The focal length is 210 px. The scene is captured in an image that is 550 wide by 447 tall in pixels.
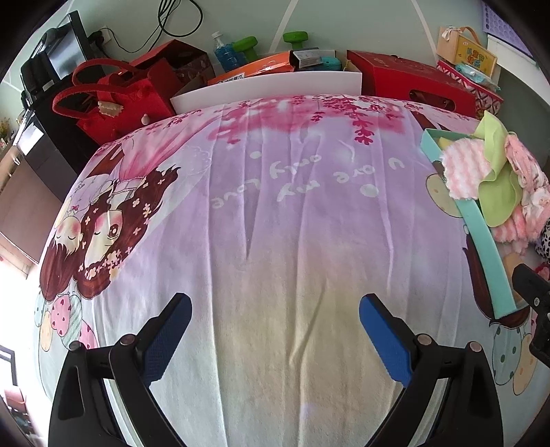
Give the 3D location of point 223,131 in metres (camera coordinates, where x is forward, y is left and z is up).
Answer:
(0.279, 0.074, 0.155)

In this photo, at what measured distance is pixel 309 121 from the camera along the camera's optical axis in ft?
0.86

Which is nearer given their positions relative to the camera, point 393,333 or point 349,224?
point 393,333

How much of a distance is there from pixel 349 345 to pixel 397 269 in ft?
0.22

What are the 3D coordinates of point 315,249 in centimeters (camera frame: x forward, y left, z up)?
(16.2, -3.2, -1.0)

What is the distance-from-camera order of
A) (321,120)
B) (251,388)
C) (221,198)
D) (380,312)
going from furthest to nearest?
(321,120) > (221,198) > (251,388) > (380,312)

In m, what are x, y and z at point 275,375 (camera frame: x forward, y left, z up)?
(0.118, -0.001, -0.092)

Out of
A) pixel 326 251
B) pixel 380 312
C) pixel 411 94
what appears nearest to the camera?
pixel 380 312

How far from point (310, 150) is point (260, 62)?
0.28 metres

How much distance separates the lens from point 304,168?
0.21 metres

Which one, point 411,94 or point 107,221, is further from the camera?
point 411,94

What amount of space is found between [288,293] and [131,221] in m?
0.20

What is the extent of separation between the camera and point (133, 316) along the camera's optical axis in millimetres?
151

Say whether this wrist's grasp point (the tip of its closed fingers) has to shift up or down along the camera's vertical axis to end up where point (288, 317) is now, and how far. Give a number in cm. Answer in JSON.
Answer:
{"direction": "down", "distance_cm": 2.1}

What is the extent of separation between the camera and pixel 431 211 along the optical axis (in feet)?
0.54

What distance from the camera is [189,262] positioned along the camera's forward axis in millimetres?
172

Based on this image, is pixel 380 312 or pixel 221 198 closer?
pixel 380 312

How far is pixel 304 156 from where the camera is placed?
0.22 meters

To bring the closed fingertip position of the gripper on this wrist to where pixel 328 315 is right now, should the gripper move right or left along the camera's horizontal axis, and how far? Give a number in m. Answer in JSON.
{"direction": "right", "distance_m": 0.038}

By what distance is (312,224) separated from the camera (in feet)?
0.57

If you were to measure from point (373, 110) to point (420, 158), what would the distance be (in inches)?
4.92

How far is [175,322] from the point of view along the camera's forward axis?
0.293 feet

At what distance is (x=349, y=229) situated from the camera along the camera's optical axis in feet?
0.55

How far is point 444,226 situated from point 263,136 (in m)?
0.24

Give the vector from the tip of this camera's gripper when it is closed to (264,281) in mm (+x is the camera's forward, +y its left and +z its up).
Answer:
(24, 7, 2)

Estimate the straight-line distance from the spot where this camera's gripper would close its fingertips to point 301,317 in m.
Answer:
0.03

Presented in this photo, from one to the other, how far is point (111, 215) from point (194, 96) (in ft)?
1.01
